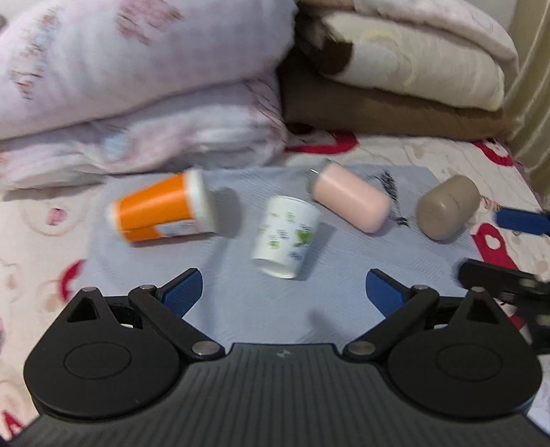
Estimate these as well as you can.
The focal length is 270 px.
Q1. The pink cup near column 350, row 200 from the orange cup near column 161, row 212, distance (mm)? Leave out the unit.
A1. 245

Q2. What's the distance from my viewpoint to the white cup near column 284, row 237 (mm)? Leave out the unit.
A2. 296

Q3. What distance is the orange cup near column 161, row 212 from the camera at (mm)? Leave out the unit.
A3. 305

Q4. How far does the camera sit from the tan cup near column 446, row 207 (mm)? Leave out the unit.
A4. 316

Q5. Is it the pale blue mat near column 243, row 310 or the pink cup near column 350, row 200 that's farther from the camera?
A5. pink cup

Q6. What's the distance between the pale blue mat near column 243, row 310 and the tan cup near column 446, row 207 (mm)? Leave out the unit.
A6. 304

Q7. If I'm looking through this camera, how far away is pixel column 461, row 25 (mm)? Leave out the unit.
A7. 320

